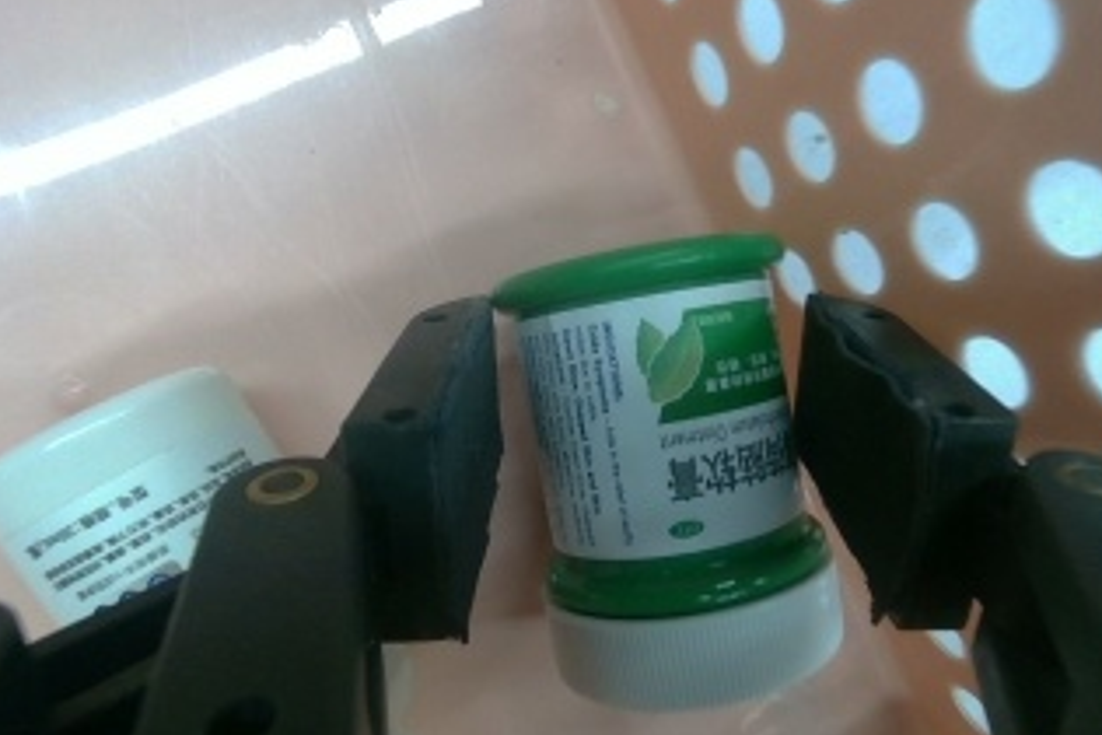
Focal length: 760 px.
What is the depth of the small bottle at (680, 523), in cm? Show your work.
Actual size ≈ 5.2 cm
Edges: (634, 251), (711, 703)
Size in the image = √((711 − 634)² + (703 − 251)²) = 459 px
Distance from the camera = focal length × actual size / size in the image = 760 × 5.2 / 459 = 8.6 cm
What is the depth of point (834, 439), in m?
0.084
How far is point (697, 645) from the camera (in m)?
0.086
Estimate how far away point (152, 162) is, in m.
0.108
